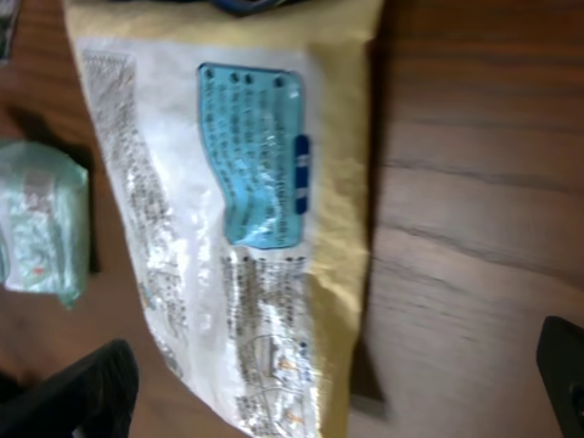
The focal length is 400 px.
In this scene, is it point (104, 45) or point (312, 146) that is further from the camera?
point (104, 45)

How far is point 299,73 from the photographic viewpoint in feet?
0.330

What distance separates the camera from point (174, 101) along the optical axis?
12.4 cm

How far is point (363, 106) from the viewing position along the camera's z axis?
0.116 m

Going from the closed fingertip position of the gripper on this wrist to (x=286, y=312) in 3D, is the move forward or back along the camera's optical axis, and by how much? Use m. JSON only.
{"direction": "forward", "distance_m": 0.059}

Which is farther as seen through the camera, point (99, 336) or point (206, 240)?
point (99, 336)

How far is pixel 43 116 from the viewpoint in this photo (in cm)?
23.6

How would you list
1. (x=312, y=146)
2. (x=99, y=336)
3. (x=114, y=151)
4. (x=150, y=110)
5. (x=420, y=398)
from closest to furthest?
(x=312, y=146)
(x=150, y=110)
(x=114, y=151)
(x=420, y=398)
(x=99, y=336)

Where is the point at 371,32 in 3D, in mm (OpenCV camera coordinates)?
(21, -49, 101)

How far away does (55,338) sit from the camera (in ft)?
1.360

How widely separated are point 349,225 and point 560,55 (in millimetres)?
79

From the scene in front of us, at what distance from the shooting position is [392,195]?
0.463 feet

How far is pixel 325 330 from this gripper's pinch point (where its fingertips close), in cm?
6.7

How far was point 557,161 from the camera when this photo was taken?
0.107 m

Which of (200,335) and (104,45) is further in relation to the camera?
(200,335)

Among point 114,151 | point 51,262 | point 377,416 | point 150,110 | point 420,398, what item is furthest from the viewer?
point 51,262

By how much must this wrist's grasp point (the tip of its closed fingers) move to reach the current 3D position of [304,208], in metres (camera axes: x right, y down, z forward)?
(-0.004, -0.038, 0.031)

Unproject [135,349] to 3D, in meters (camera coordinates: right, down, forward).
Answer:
(-0.124, 0.104, 0.325)

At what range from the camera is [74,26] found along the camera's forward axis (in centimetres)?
14.5

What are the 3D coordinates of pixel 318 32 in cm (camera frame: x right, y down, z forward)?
(0.7, -4.7, 9.8)

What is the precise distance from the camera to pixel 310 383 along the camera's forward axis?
0.167 m

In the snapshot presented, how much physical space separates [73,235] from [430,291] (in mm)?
214

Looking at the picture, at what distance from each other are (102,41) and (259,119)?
0.067 metres

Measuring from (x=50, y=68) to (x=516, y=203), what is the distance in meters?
0.228

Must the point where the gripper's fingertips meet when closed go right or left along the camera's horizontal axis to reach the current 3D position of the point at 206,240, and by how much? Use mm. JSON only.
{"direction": "left", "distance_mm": 40}

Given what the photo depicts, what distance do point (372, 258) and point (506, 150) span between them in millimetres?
67

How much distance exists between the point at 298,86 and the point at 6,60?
0.676ft
